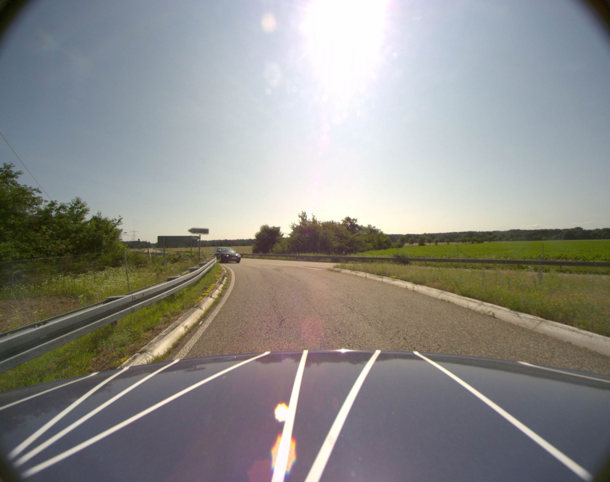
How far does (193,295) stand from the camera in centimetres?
639

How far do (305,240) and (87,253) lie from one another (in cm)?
2683

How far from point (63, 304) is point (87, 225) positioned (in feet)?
36.4

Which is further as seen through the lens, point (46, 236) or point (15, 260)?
point (46, 236)

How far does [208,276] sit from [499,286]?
10271 millimetres

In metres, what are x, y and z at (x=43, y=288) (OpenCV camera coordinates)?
(-13.32, 2.28, 10.88)

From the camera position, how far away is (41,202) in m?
12.5

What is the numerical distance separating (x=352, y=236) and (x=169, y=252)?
30623mm

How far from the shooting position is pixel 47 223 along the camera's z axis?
46.1 ft

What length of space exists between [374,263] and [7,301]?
24.1 m

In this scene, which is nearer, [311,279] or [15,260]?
[311,279]

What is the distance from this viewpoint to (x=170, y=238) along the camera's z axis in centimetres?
1583

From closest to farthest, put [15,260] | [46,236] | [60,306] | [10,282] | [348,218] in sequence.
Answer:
1. [60,306]
2. [10,282]
3. [15,260]
4. [46,236]
5. [348,218]

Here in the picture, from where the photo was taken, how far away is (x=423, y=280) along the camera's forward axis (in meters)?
6.87

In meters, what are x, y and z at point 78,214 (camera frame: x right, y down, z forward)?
(-17.98, -2.32, 16.94)

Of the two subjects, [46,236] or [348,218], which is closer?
[46,236]

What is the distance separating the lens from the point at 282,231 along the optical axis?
167ft

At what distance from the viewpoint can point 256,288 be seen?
780 centimetres

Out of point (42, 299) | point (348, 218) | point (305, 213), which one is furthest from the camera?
point (348, 218)

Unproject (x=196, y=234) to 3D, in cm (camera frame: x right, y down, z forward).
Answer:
(-736, -62, 1435)

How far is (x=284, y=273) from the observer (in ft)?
38.6

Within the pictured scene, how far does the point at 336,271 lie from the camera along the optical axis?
463 inches

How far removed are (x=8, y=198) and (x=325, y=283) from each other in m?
17.8
